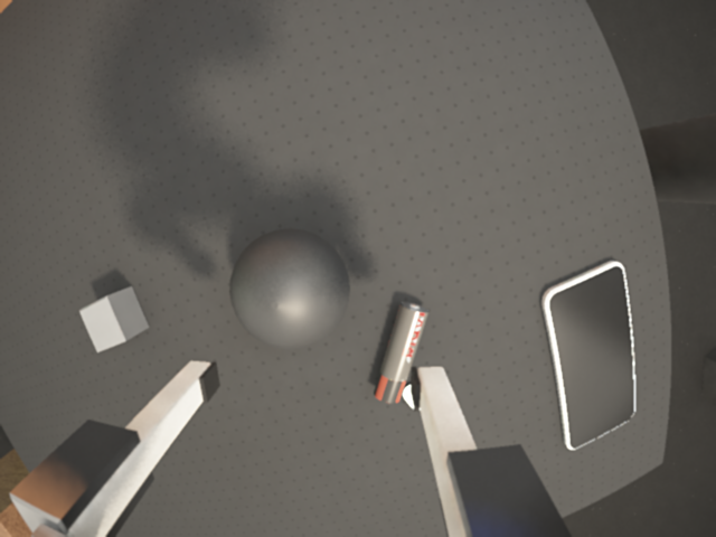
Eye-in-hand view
> Where along the depth axis is the battery at (401, 351), counting from the camera, in millimetres?
roughly 221 millimeters
> Where along the depth axis is the phone at (592, 351), counting from the camera, in millimetres?
roughly 227 millimeters
> Where along the depth axis is the spot at pixel (321, 276), counting from the camera, in millimetres?
roughly 175 millimeters
> Where along the depth axis is the cube at (114, 319), counting from the camera, in millimetres?
roughly 210 millimeters
